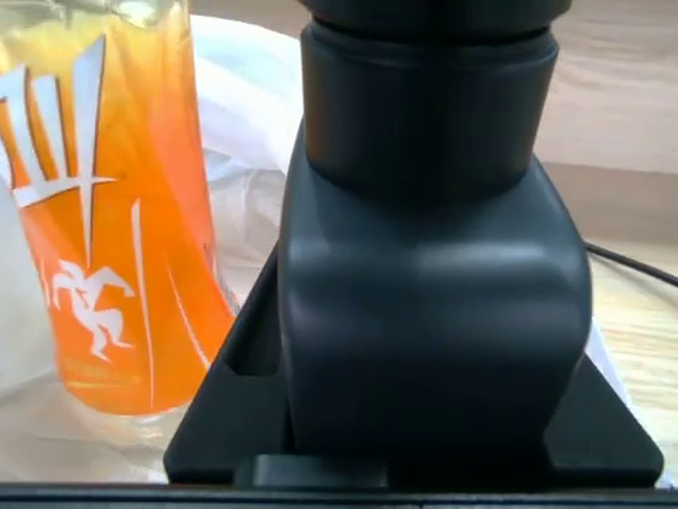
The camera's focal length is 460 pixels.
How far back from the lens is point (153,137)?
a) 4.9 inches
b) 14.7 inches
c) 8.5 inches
a

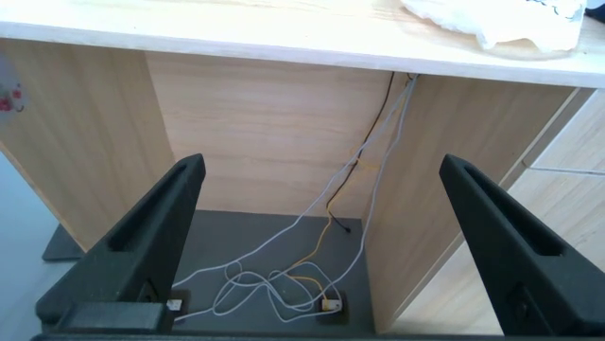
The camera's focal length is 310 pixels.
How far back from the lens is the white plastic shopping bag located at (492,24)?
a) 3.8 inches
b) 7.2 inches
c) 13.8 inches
c

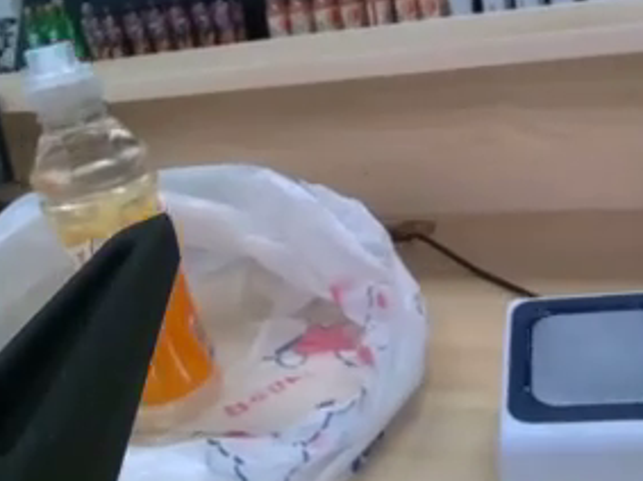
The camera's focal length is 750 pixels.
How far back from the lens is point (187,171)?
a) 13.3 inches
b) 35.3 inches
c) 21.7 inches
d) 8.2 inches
c

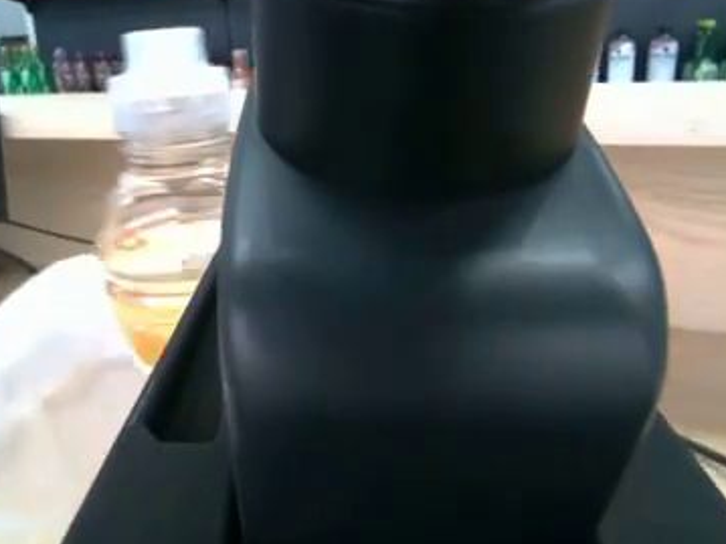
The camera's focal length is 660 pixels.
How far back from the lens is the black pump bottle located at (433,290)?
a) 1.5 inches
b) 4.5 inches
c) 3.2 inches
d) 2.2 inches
d

